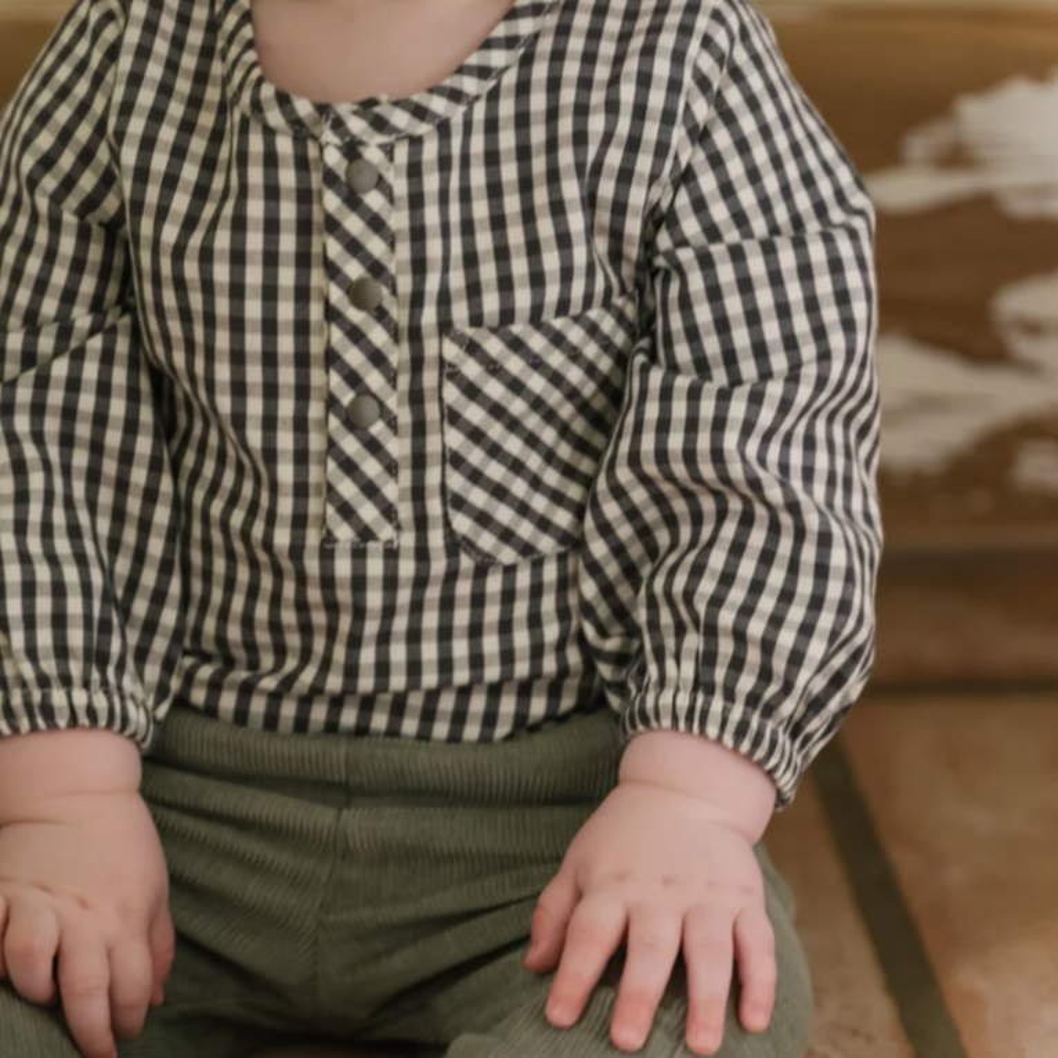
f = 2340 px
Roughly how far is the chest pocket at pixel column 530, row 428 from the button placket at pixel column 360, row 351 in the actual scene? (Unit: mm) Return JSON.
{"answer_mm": 59}

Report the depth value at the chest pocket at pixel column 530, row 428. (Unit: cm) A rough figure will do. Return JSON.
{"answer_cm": 73}

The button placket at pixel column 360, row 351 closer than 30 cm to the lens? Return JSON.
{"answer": false}

